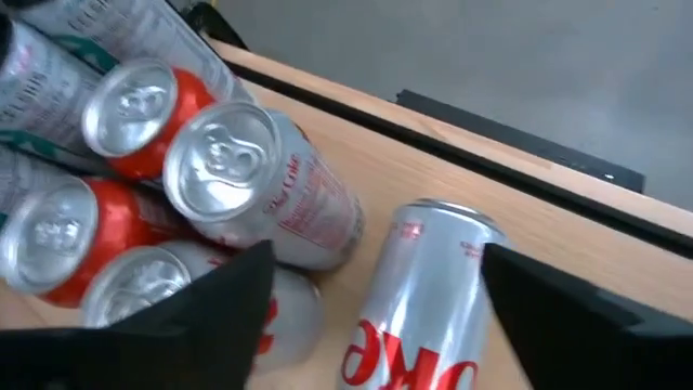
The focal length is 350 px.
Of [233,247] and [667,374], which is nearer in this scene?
[667,374]

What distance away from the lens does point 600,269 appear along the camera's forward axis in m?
0.203

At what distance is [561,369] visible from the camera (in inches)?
2.86

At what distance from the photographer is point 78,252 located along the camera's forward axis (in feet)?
0.496

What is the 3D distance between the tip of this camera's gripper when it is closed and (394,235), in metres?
0.079

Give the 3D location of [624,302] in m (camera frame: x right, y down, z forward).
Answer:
(0.054, 0.021, 0.069)

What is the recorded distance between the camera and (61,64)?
175mm

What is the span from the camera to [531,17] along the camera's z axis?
4.193 ft

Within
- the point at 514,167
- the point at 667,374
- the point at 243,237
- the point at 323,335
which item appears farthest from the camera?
the point at 514,167

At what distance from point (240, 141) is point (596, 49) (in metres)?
1.431

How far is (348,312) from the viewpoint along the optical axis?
23.3 cm

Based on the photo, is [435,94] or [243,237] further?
[435,94]

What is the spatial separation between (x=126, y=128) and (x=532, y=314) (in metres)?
0.184

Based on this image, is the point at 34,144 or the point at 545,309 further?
the point at 34,144

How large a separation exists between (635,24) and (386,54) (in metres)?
0.848

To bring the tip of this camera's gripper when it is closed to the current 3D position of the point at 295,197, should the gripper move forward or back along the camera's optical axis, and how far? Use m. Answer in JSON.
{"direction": "forward", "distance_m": 0.038}

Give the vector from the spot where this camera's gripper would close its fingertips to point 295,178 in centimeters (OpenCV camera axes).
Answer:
(-3.4, -2.6, 3.6)

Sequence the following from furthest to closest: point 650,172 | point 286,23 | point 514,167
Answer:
point 286,23 > point 650,172 > point 514,167

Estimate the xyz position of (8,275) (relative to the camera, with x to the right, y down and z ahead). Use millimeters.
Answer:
(-155, 36, 157)

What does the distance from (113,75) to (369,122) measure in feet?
0.586

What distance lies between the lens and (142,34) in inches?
7.49

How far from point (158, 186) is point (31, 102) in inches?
2.65

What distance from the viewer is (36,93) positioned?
16.6 cm

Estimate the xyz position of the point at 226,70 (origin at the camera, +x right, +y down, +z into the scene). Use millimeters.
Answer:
(-95, -94, 264)

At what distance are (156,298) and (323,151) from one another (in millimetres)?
170

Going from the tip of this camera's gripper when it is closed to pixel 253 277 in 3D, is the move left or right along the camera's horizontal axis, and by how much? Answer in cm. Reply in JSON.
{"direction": "left", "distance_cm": 3.5}

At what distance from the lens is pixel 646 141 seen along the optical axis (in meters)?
1.055
